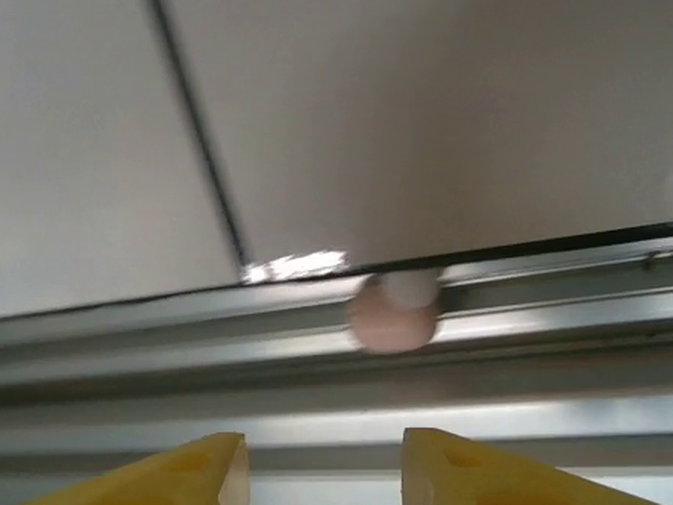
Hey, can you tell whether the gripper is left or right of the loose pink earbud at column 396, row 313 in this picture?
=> Left.
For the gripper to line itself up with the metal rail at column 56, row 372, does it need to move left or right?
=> Left.
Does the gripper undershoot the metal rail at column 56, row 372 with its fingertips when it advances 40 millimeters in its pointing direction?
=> Yes.
